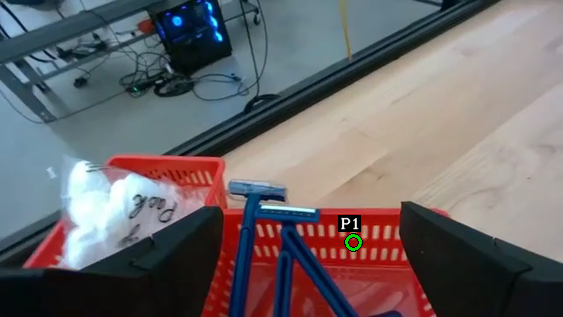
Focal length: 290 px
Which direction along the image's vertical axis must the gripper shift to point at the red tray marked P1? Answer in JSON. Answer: {"result": "down"}
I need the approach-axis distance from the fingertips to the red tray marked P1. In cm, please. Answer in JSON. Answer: {"result_cm": 6.5}
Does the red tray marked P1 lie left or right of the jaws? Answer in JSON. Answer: {"result": "right"}
